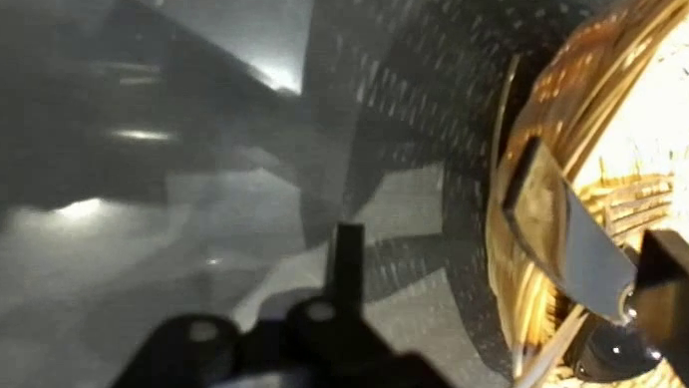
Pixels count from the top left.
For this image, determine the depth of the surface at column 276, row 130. Around 201 millimetres.
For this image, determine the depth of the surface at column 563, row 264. Around 181 millimetres.
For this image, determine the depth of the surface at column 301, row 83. Around 201 millimetres.
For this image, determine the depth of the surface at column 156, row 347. Around 112 millimetres.
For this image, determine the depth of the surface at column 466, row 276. Around 266 millimetres.
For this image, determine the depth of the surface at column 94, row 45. Around 165 millimetres.
